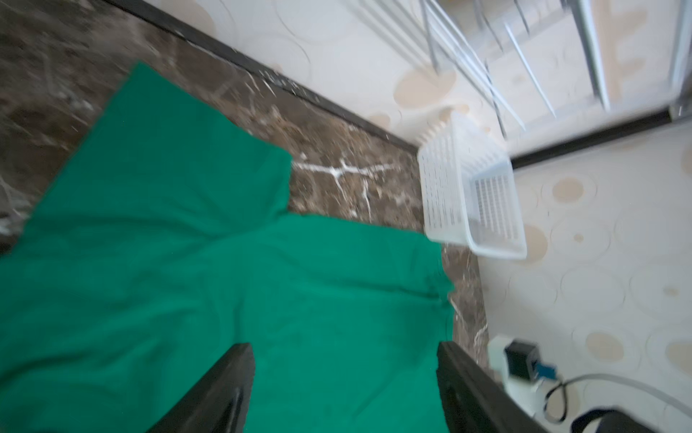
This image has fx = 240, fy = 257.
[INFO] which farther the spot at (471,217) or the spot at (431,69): The spot at (471,217)
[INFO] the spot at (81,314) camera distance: 180 mm
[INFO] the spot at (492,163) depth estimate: 669 mm
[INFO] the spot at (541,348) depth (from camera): 610 mm
